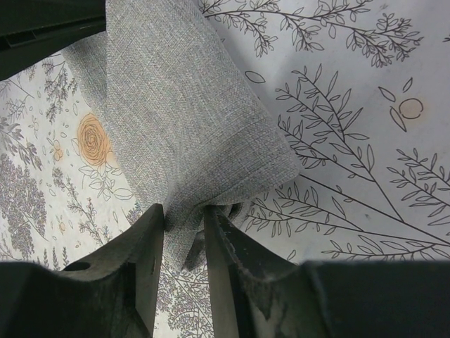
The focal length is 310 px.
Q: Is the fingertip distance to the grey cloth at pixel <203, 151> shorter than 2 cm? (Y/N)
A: N
